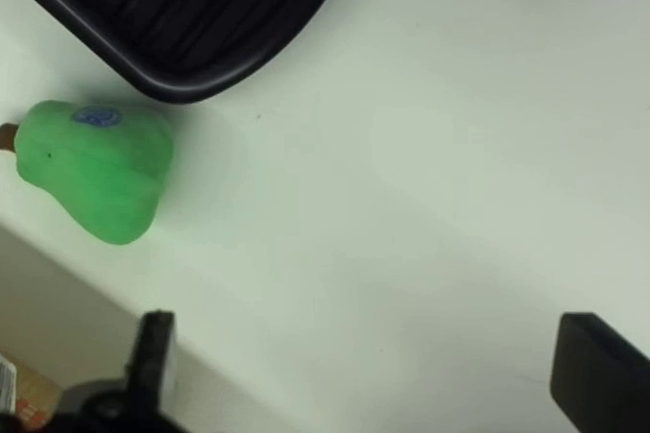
For the green toy pear, the width is 3.1 inches.
The distance separating the green toy pear located at x=97, y=166 and the table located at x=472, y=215 is roughly 7.8 inches.
The depth at the table is 14.8 inches.
